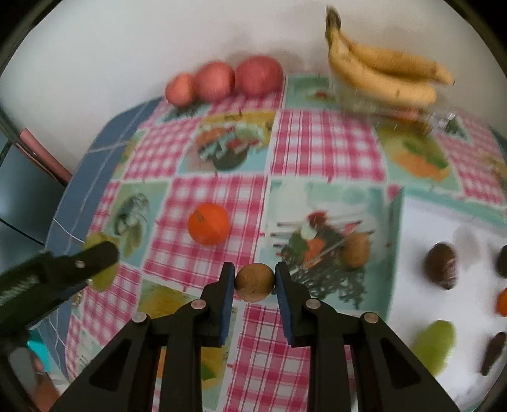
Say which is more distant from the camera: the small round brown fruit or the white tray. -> The white tray
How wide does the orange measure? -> 3.8 cm
